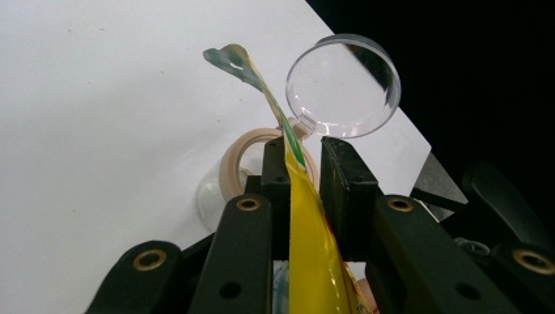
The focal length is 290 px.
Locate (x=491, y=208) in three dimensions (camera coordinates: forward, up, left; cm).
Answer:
(39.1, -7.1, -29.7)

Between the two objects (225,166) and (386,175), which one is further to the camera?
(386,175)

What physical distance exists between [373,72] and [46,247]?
10.48 inches

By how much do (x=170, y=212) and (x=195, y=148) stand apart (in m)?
0.069

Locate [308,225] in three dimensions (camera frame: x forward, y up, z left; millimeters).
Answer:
(84, -20, -9)

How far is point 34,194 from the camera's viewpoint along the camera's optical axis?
21.5 cm

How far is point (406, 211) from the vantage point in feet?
0.238

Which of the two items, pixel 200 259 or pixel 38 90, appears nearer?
pixel 200 259

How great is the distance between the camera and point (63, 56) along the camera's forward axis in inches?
10.22

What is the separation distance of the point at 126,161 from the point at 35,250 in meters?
0.090

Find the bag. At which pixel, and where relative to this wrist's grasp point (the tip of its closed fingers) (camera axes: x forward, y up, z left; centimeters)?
(308,241), offset (-3.1, -2.2, 0.1)

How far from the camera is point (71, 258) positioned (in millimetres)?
212

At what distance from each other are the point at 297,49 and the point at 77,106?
0.291 meters

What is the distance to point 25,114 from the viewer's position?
230 mm

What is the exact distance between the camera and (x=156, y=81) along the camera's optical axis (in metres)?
0.295

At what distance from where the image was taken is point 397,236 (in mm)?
63

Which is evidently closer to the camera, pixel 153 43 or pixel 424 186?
pixel 153 43

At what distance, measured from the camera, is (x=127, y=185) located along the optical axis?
248 mm
